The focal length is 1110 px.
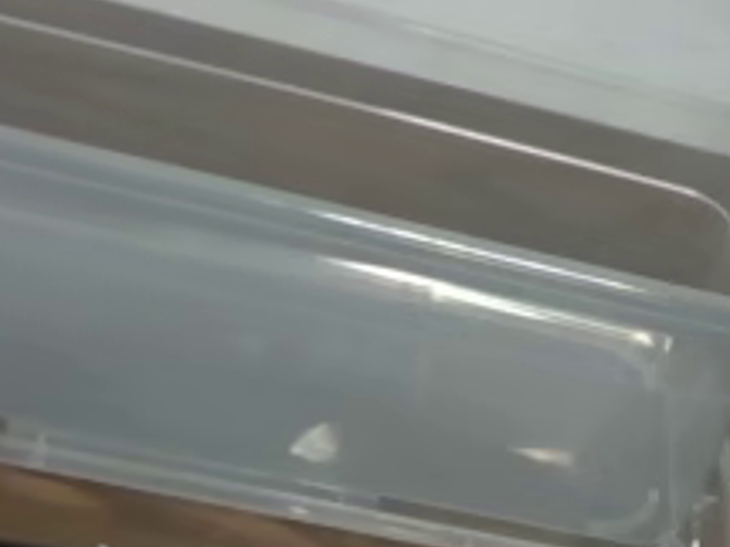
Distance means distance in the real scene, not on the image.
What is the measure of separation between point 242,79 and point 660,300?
18.9 cm

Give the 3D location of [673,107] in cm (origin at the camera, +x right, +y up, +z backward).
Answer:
(10.5, 5.7, -36.6)

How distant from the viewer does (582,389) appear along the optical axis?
0.292 meters

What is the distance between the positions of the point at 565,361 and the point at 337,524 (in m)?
0.085

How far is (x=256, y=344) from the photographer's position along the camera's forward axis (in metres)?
0.302

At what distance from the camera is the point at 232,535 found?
0.319 meters

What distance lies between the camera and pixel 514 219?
40.3cm

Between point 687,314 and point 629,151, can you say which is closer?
point 687,314

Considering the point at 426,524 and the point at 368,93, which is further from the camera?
the point at 368,93

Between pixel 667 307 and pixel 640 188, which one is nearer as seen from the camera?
pixel 667 307

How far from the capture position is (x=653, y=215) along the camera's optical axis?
38.7cm

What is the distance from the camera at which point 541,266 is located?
266 millimetres

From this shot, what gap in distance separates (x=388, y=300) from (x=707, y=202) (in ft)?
0.480

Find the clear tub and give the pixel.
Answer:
(174, 266)

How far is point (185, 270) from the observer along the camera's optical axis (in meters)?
0.291

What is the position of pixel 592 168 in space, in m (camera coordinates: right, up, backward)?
(0.080, 0.037, -0.383)

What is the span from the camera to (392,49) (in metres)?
0.384

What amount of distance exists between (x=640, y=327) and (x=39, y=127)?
0.786 ft
